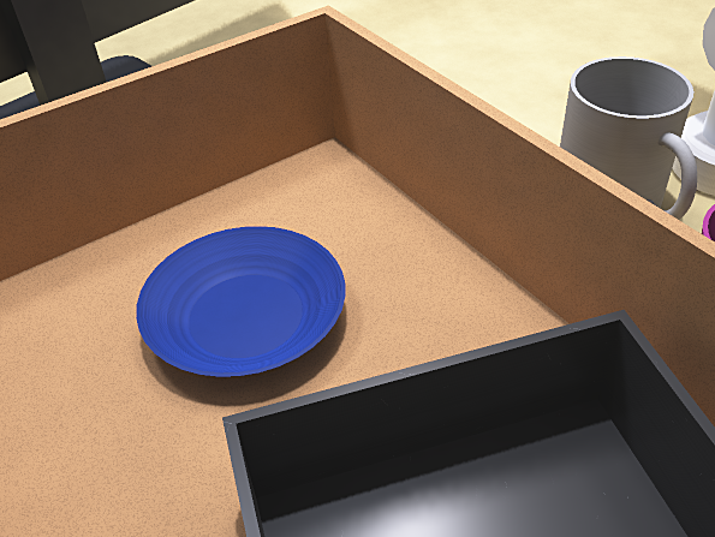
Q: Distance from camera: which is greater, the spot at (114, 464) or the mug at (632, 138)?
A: The mug at (632, 138)
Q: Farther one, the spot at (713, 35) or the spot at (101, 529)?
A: The spot at (713, 35)
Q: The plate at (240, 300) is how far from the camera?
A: 54.0 cm
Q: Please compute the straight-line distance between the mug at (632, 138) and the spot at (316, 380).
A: 27.0 cm
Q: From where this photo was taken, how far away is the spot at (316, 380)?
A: 49.1 cm
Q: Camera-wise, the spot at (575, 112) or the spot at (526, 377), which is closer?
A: The spot at (526, 377)
